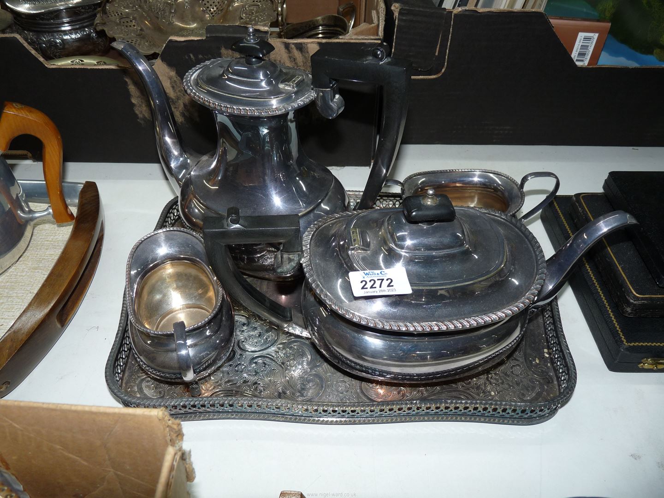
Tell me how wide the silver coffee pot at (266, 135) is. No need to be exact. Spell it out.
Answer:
Twenty-two centimetres.
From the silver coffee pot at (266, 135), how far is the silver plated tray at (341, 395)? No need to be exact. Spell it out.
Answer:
Twenty-three centimetres.
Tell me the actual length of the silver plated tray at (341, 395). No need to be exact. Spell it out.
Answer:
Forty centimetres.
